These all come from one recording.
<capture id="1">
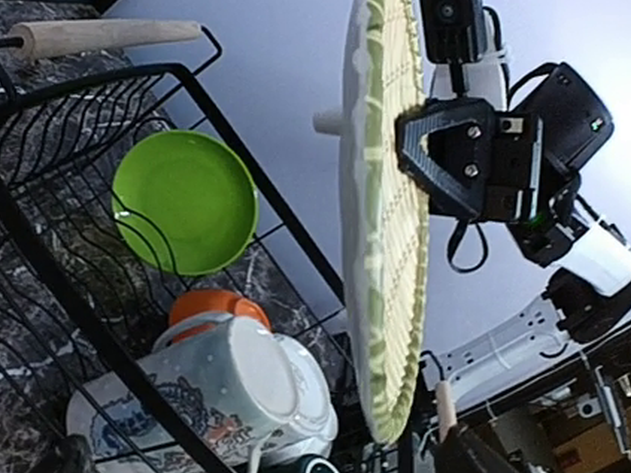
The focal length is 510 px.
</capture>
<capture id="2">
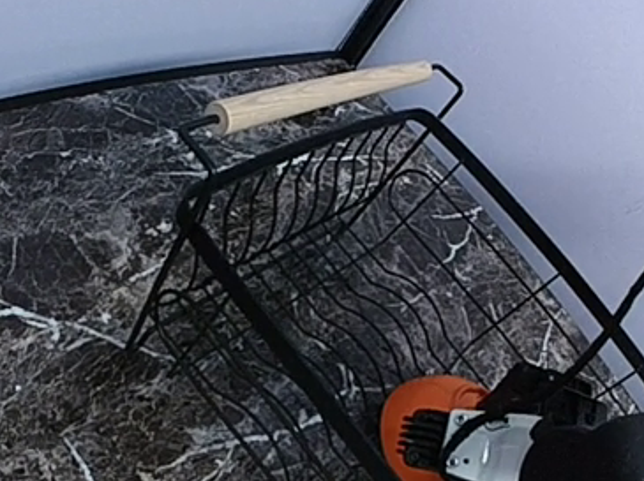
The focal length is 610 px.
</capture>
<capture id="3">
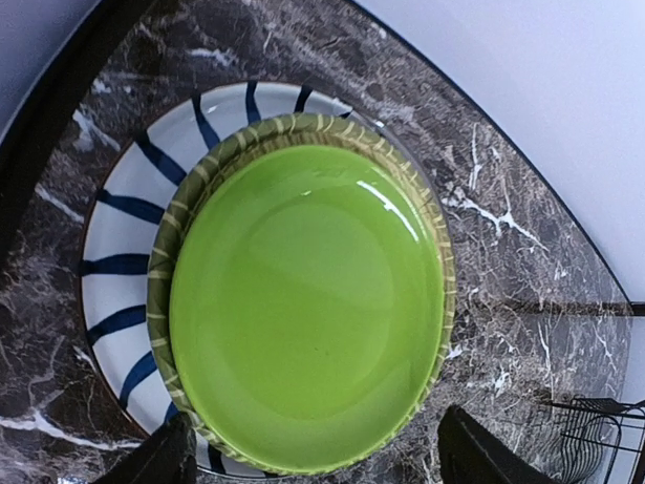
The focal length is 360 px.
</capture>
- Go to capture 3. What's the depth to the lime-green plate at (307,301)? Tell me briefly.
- 15.7 centimeters or so.
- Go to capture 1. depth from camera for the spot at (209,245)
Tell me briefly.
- Its depth is about 51.0 centimeters.
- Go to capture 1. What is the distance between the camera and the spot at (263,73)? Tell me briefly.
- Roughly 77.5 centimeters.
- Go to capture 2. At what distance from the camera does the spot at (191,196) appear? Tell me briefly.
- Roughly 31.0 centimeters.
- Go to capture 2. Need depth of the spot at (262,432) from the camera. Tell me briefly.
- It's 42.6 centimeters away.
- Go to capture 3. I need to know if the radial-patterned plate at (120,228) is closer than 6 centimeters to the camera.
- no
